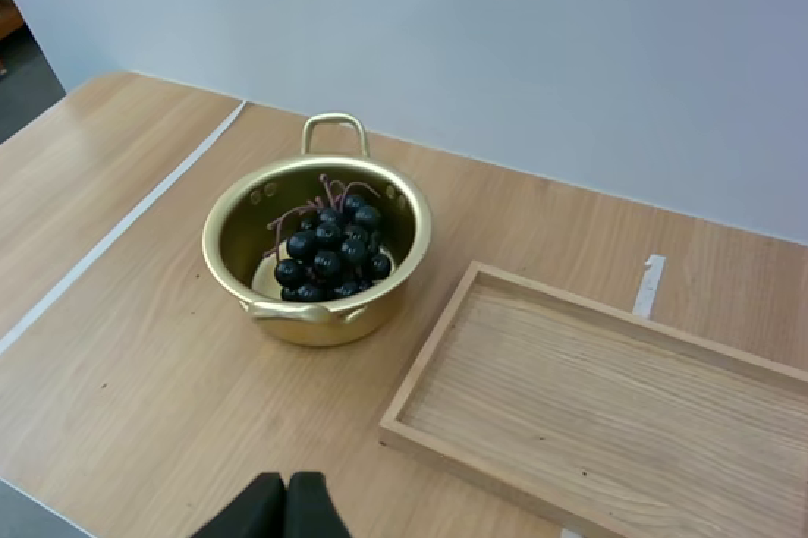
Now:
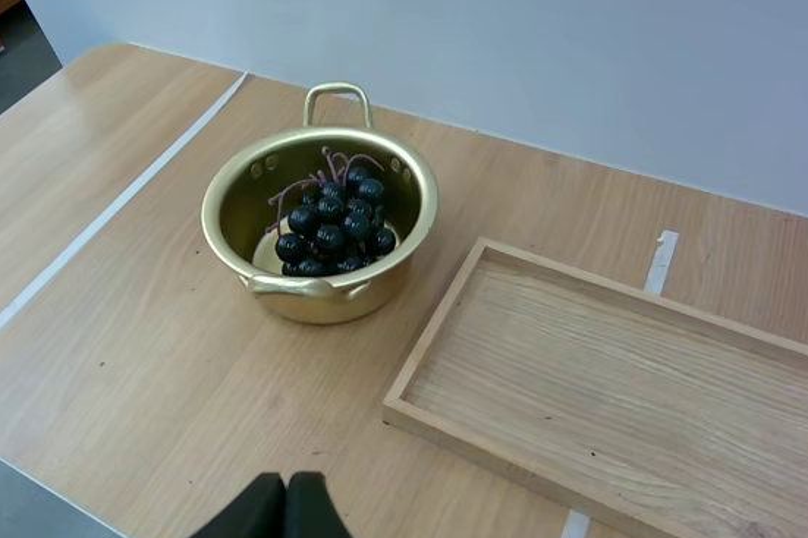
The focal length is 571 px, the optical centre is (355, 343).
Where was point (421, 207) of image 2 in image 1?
[416, 233]
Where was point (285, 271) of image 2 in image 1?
[283, 296]
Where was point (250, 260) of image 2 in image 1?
[249, 284]
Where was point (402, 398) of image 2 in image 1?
[398, 419]
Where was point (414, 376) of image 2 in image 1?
[410, 397]
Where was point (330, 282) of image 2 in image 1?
[328, 307]
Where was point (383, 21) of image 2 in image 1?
[378, 53]
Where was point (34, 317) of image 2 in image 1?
[37, 340]
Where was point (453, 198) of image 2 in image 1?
[447, 223]
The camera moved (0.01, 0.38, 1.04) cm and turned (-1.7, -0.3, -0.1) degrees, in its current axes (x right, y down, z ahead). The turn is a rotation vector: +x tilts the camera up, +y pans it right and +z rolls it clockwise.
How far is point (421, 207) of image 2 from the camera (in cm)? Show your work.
Same point in image 1: (416, 233)
Lens distortion: small
Corrected for the turn = (416, 233) rotated by (1.7, 0.3, 0.1) degrees = (420, 215)
Disparity in y = 215 − 207 = 8 px, too small to triangulate
Depth by eye ≈ 38.5 cm
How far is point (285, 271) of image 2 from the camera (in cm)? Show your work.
Same point in image 1: (283, 296)
Lens distortion: small
Corrected for the turn = (283, 296) rotated by (1.7, 0.3, 0.1) degrees = (286, 279)
Disparity in y = 279 − 271 = 8 px, too small to triangulate
Depth by eye ≈ 39.9 cm
